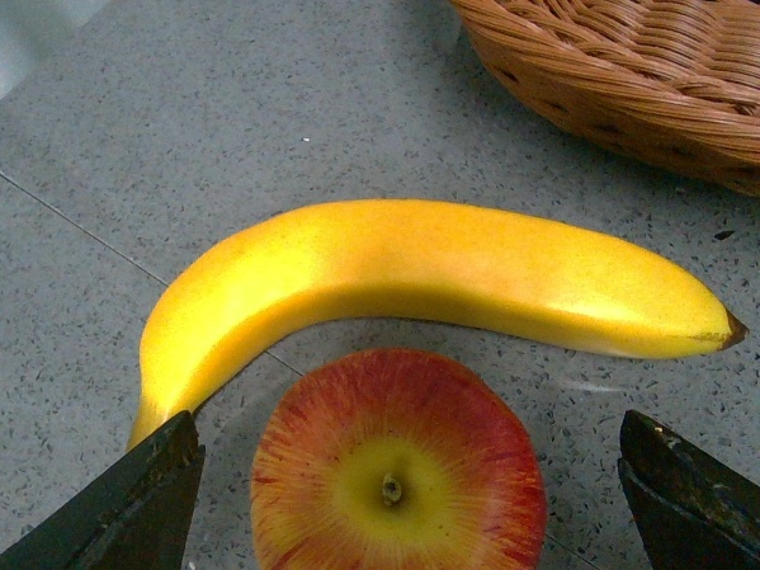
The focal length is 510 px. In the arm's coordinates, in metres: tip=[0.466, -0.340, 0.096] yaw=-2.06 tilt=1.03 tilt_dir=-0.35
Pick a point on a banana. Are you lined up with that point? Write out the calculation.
Banana: pixel (432, 272)
Spot straight below the gripper: (401, 426)
Offset right in the picture ≈ 0.007 m
Offset up in the picture ≈ 0.055 m
Picture right, in the arm's axes = (cos(yaw), sin(yaw)) = (cos(-2.06), sin(-2.06)) = (-0.470, -0.883)
Picture up, in the arm's axes = (-sin(yaw), cos(yaw)) = (0.883, -0.470)
Move = offset right * picture right + offset up * picture up = 0.007 * (-0.470, -0.883) + 0.055 * (0.883, -0.470) = (0.045, -0.032) m
New position = tip + move = (0.466, -0.340) + (0.045, -0.032) = (0.511, -0.372) m
Length of the move = sqrt(0.045^2 + (-0.032)^2) = 0.055 m
Lined up (within 0.02 m)? 0.055 >= 0.02, so no
